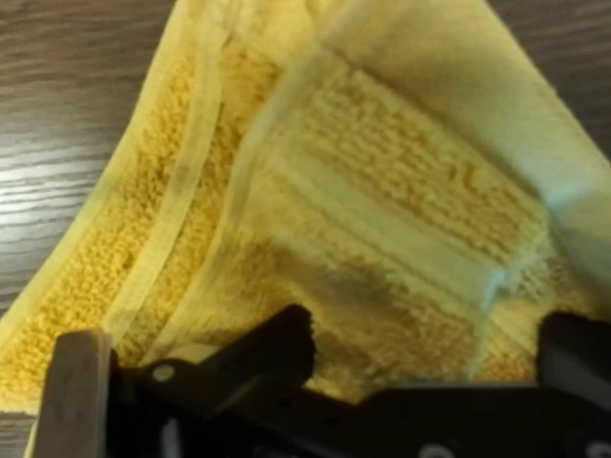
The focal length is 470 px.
Depth reading at the point at (439, 59)? Round it. About 0.11 m.
Distance of the point at (340, 175) from the lens? Round it. About 0.12 m.
How far are the point at (439, 59) and the point at (58, 394) from each other? Round it. About 0.11 m.
Along the viewing direction, how far away is the point at (569, 285)? Round it. About 0.12 m.
I want to know how far the point at (440, 390) is from the camera. Round it. About 0.09 m.
What distance is there between the point at (569, 285) and the point at (340, 175)? Round it. About 0.07 m.
How far back from the point at (58, 394) is the point at (325, 201) along the optical axis? Round it. About 0.03 m.
